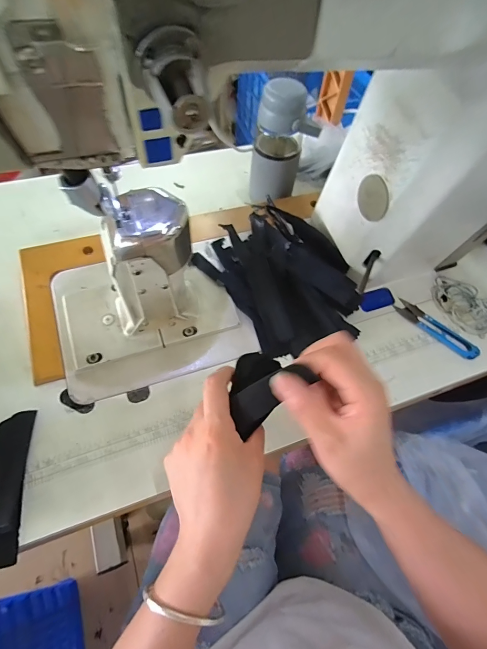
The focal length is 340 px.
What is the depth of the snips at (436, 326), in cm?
45.3
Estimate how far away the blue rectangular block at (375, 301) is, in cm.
47.8
